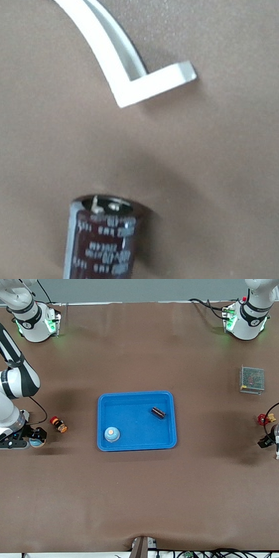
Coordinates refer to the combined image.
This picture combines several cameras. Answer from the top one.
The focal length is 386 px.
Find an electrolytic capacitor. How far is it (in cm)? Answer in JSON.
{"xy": [100, 255], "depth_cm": 15.3}
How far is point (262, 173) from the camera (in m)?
0.154
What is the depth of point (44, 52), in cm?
16.7
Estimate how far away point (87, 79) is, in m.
0.165
